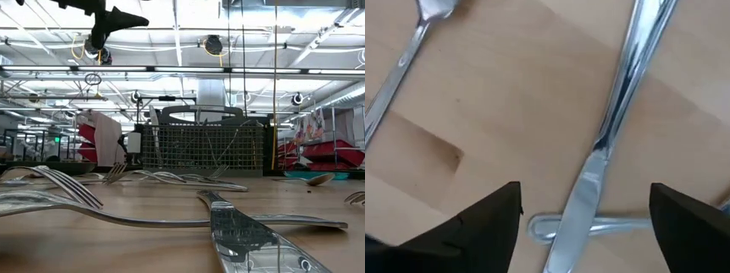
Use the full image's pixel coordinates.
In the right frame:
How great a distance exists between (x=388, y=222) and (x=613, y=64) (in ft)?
0.56

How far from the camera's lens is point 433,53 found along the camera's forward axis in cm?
14.8

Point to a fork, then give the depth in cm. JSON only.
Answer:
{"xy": [385, 90], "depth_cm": 15.5}

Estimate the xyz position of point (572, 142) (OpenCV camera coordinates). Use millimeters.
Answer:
(14, 3, 154)

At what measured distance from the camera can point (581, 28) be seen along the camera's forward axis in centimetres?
13.8

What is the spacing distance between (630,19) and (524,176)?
0.10m

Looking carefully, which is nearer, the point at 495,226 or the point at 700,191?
the point at 495,226

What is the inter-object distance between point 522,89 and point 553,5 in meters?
0.04

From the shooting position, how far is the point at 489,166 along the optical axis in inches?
6.42

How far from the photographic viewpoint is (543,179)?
162mm

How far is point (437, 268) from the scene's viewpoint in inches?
1.82

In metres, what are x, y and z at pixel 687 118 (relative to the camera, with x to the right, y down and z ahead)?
(0.076, -0.010, 0.145)

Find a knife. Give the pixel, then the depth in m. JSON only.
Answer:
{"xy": [615, 117], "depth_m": 0.148}

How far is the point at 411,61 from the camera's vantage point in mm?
150

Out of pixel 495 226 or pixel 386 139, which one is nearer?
pixel 495 226

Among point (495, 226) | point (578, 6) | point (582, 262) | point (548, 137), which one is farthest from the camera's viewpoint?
point (582, 262)

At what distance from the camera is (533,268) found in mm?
181

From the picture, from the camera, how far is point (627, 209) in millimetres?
163
